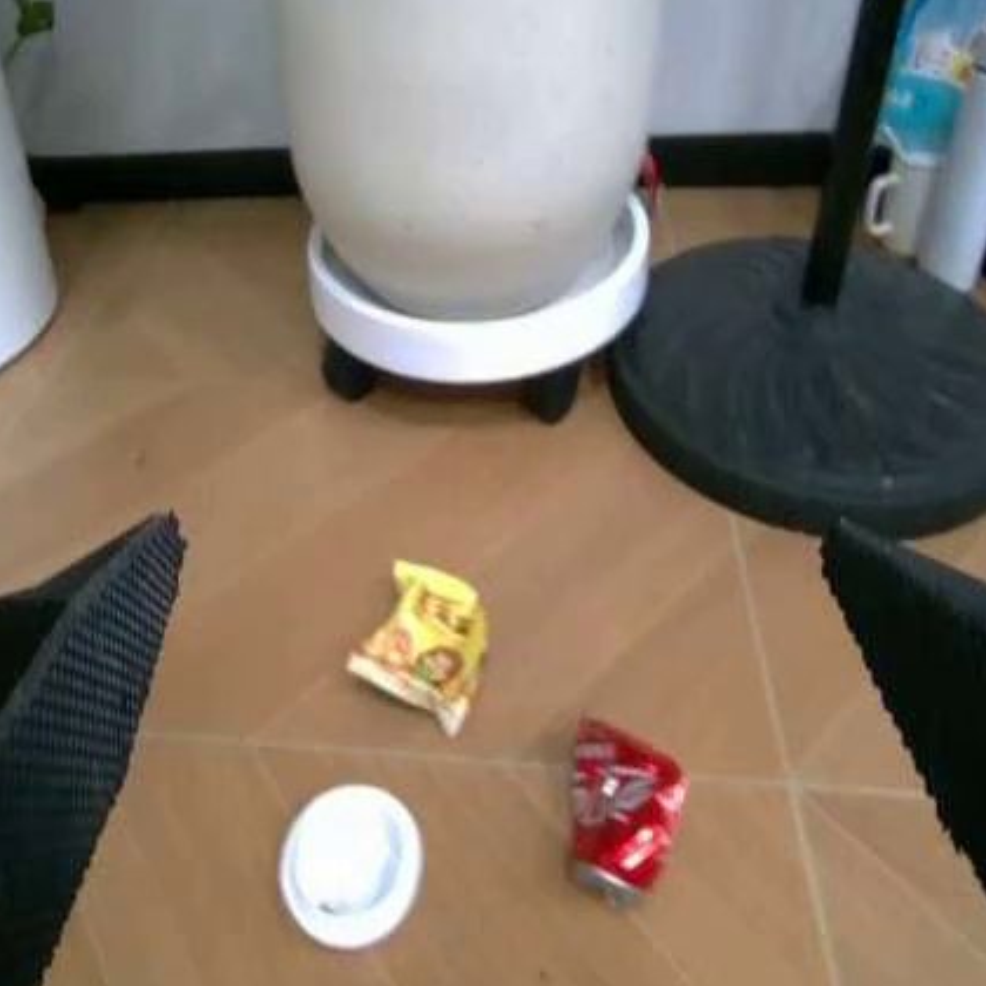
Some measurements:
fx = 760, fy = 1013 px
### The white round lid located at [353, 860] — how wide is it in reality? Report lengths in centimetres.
9.7 cm

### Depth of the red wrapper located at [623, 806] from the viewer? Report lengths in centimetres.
47.4 cm

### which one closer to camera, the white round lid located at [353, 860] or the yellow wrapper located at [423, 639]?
The white round lid

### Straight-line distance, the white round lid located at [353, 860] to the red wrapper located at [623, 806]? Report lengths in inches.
7.1 in

